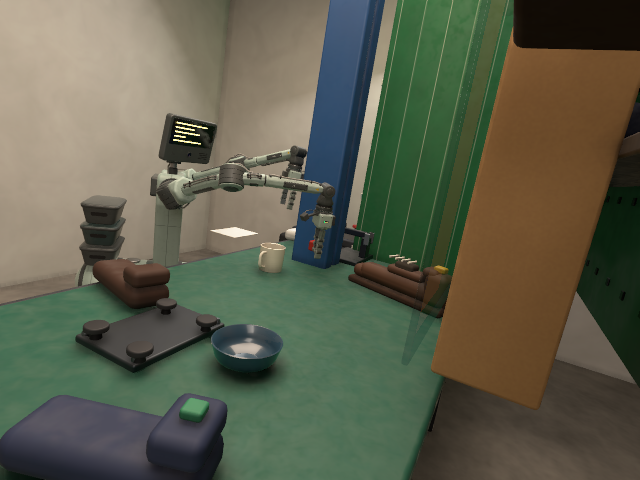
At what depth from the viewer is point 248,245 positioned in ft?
13.47

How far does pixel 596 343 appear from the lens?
9.196 ft

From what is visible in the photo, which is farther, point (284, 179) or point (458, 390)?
point (458, 390)

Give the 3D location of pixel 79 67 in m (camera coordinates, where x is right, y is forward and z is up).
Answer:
(-1.727, 2.744, 1.239)

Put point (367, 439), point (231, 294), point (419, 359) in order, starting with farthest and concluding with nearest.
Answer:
point (231, 294) > point (419, 359) > point (367, 439)

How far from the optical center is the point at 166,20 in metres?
3.27

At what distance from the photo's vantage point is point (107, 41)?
2.88 metres

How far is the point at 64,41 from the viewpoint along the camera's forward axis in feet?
8.60

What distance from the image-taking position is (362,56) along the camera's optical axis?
4.773 ft

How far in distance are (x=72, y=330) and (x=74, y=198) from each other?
2.54 m

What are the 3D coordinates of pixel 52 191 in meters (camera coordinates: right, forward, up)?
(-1.944, 2.777, 0.352)

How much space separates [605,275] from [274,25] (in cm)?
355.0

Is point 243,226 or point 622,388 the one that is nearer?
point 622,388

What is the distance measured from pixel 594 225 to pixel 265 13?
154.27 inches

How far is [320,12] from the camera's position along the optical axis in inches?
135.67

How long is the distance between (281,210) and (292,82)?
123.2 cm

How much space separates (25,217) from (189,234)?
5.211 feet

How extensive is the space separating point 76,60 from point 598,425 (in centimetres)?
406.5

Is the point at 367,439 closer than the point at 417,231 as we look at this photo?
Yes

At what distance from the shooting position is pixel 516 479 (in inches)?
64.63

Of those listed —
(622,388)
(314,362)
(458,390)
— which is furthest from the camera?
(622,388)

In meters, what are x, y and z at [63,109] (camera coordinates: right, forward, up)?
(-1.822, 2.715, 0.927)

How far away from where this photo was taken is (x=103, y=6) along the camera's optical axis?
9.163 ft
